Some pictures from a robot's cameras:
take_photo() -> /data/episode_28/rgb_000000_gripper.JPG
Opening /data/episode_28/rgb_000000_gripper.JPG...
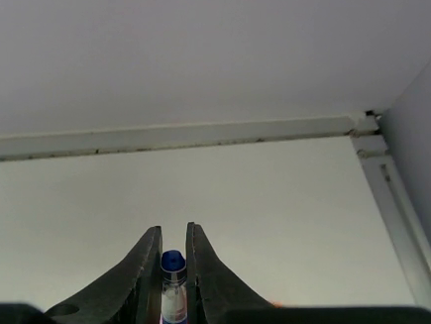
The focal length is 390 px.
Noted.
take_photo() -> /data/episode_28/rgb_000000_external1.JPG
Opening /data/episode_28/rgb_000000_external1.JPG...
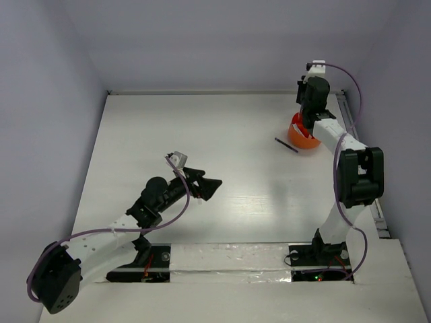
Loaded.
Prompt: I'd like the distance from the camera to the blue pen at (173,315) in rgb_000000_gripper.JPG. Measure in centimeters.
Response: 13.7 centimetres.

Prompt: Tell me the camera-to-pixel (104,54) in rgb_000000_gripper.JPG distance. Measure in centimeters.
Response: 34.5 centimetres.

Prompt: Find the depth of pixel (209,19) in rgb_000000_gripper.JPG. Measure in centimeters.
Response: 33.7 centimetres.

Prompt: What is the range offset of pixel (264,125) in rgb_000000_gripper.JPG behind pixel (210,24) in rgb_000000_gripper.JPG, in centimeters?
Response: 12.8 centimetres.

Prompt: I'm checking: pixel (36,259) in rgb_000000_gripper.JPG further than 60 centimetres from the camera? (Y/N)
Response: N.

